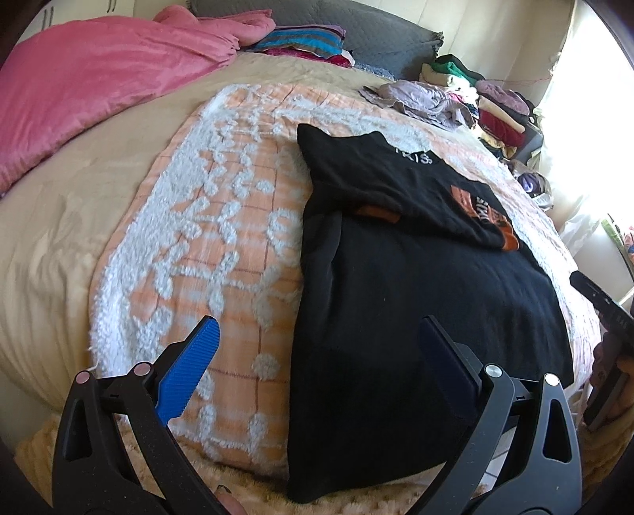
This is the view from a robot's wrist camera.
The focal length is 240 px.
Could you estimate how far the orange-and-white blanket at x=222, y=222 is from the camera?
20.4 cm
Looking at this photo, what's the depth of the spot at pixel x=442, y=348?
8.1 cm
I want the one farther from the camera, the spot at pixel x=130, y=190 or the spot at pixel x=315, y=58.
the spot at pixel x=315, y=58
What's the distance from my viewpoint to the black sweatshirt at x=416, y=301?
18.4 cm
